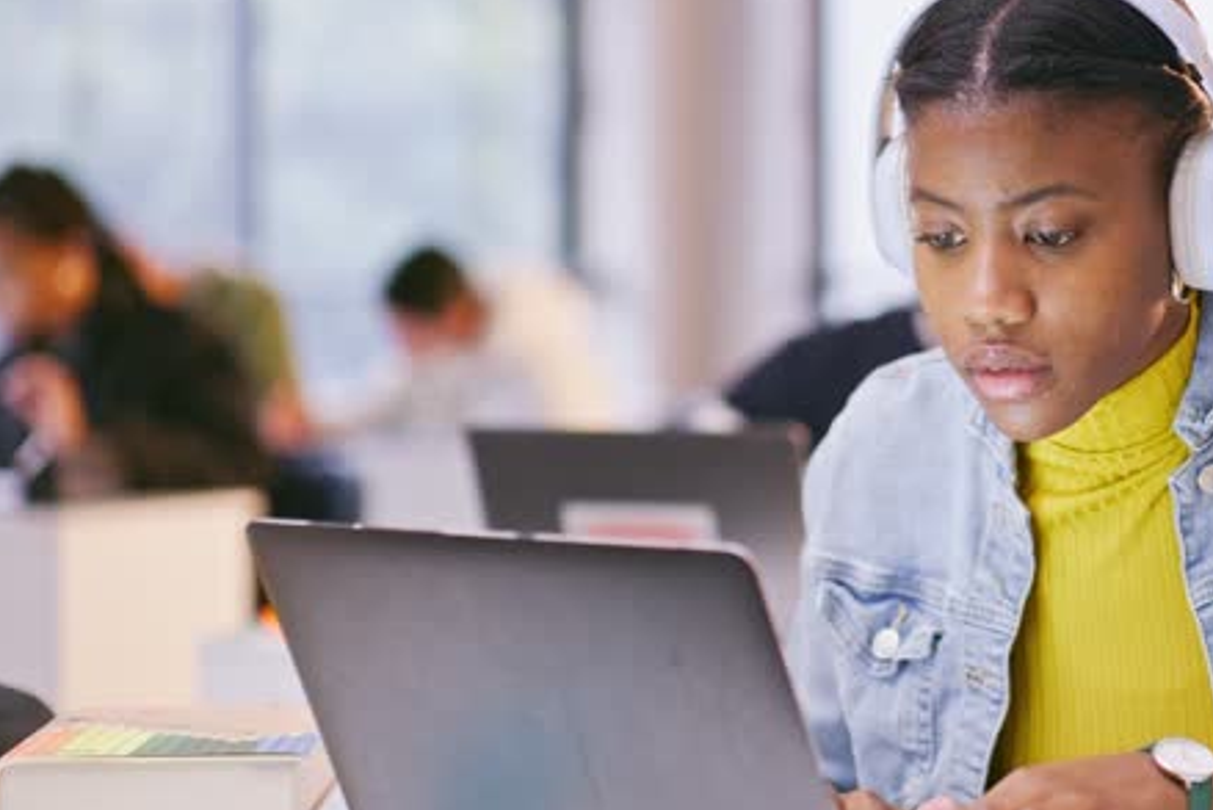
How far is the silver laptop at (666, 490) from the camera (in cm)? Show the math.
Opposite edges: (485, 522), (802, 522)
Physical size ≈ 29.2 cm
Size in the image = 802 - 485 = 317 px
Focal length ≈ 2730 px
Depth = focal length · physical size / size in the image = 2730 · 29.2 / 317 = 251.5 cm
